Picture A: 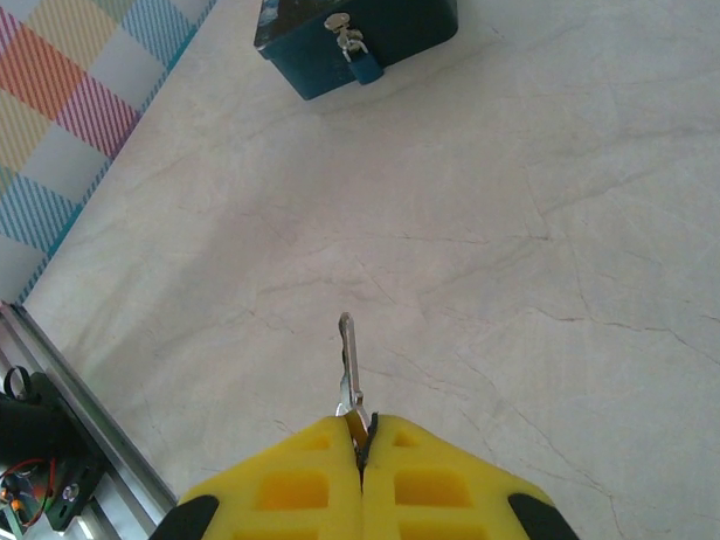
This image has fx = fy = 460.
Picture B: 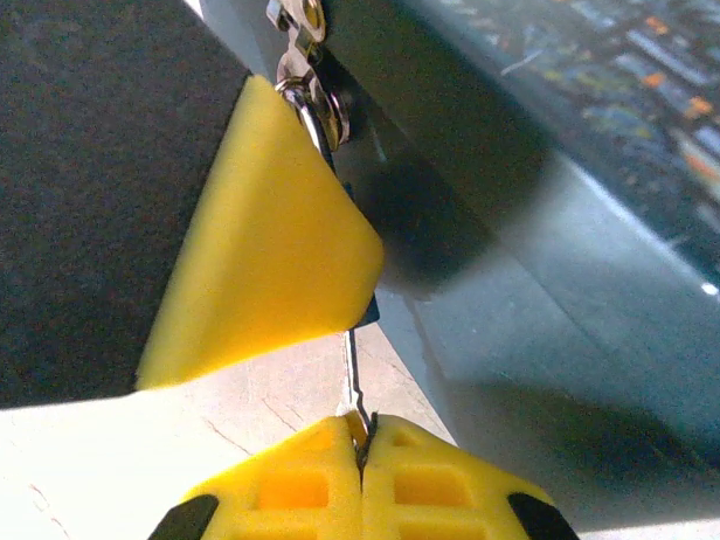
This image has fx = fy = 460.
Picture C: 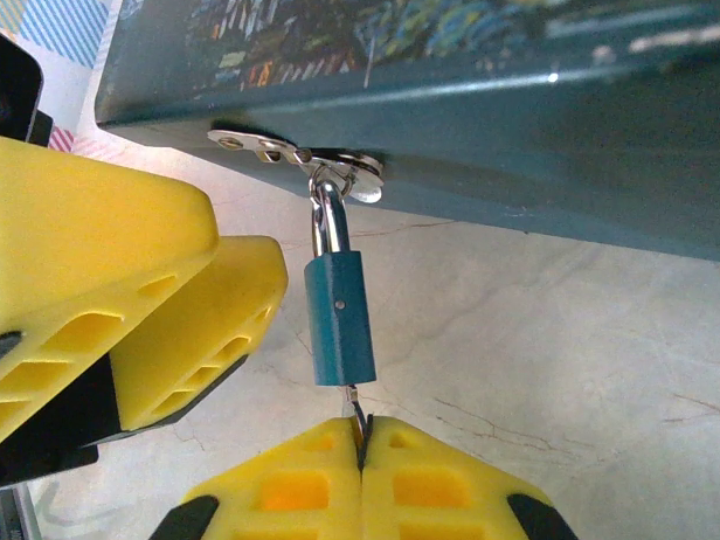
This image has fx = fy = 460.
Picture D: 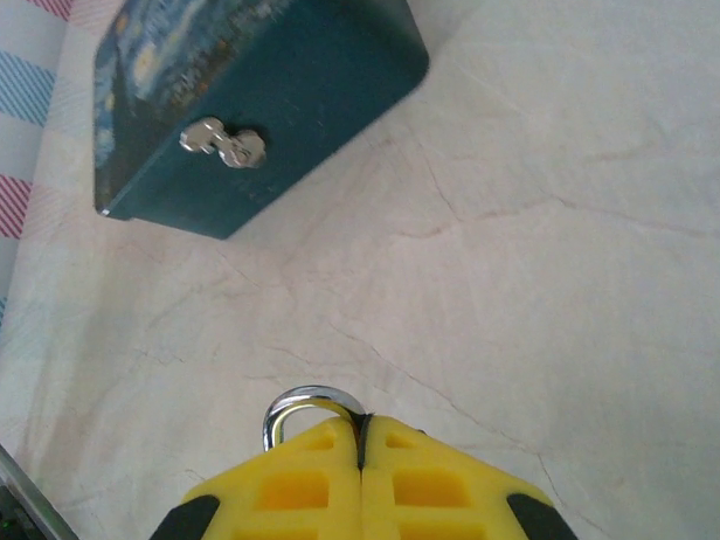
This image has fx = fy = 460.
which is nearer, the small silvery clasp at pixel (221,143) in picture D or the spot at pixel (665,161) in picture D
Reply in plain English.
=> Closer: the spot at pixel (665,161) in picture D
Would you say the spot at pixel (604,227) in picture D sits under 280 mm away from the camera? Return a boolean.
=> True
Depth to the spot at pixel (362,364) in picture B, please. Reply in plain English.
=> I'd say 153 mm.
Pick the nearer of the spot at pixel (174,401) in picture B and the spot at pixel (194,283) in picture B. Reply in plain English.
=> Should be the spot at pixel (194,283) in picture B.
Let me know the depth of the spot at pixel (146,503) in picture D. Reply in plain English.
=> 294 mm.
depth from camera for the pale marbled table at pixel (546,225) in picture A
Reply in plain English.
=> That's 287 mm.
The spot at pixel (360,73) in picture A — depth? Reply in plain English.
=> The camera is 424 mm from the spot at pixel (360,73) in picture A.
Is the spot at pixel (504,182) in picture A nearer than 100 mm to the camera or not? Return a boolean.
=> False
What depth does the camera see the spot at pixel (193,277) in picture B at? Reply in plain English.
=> Close to 43 mm.
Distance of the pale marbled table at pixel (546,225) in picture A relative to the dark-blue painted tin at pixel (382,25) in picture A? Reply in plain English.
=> Approximately 230 mm.
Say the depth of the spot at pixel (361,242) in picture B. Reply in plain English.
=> 65 mm or so.
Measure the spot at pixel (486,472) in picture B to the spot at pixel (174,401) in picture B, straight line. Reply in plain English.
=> Approximately 132 mm.
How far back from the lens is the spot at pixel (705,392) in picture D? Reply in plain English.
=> 124 mm or so.
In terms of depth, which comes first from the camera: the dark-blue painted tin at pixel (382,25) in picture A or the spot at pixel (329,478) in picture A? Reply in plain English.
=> the spot at pixel (329,478) in picture A
